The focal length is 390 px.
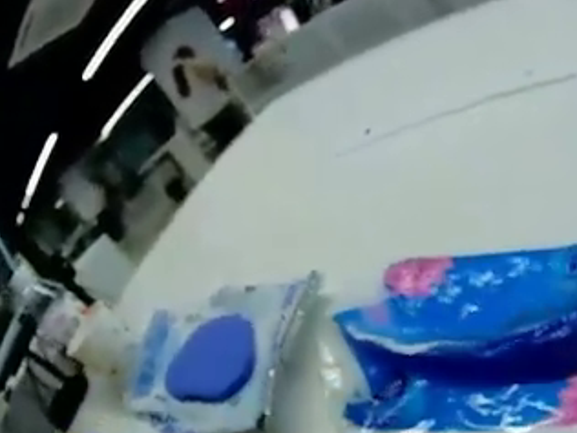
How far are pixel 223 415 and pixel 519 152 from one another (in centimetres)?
27.0

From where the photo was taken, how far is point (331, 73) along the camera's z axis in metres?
0.94

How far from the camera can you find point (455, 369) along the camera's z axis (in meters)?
0.14

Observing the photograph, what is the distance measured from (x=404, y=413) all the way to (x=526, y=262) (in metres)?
0.09

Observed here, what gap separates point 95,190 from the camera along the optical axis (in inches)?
178.95

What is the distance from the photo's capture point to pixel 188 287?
1.469 feet

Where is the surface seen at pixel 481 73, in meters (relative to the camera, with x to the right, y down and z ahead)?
(0.206, -0.174, 0.386)

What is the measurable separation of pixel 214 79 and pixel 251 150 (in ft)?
9.18

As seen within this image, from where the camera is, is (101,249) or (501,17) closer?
(501,17)

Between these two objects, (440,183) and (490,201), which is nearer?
(490,201)

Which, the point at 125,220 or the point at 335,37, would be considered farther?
the point at 125,220

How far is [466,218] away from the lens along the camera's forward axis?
221mm

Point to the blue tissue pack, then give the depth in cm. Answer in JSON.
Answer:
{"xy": [499, 355], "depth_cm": 12.1}

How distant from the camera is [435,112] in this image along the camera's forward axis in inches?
14.62

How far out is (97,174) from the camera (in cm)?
451.1

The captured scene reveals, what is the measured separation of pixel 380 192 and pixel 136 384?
10.96 inches

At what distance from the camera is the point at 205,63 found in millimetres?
3267

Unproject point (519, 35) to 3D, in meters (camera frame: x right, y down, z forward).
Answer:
(0.292, -0.269, 0.428)
